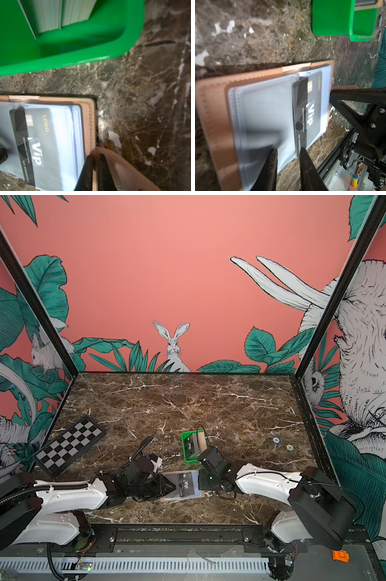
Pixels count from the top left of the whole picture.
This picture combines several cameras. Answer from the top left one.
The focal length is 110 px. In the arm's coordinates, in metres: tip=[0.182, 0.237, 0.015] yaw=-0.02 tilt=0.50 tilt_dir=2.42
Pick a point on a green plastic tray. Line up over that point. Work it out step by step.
Green plastic tray: pixel (9, 49)
Going straight down, the gripper lands at: (95, 156)
Offset right in the picture ≈ -0.055 m
Offset up in the picture ≈ 0.086 m
Picture right, in the arm's axes = (cos(yaw), sin(yaw)) = (cos(-0.02), sin(-0.02)) = (1.000, -0.020)
Picture up, in the arm's axes = (-sin(yaw), cos(yaw)) = (0.020, 1.000)
Move = offset right × picture right + offset up × picture up = -0.055 × (1.000, -0.020) + 0.086 × (0.020, 1.000) = (-0.053, 0.087) m
Target = tip + move = (0.182, 0.237) + (-0.053, 0.087) = (0.129, 0.324) m
Distance to move = √((-0.053)² + 0.087²) = 0.102 m
Already lined up (within 0.02 m)? 0.102 ≥ 0.02, so no
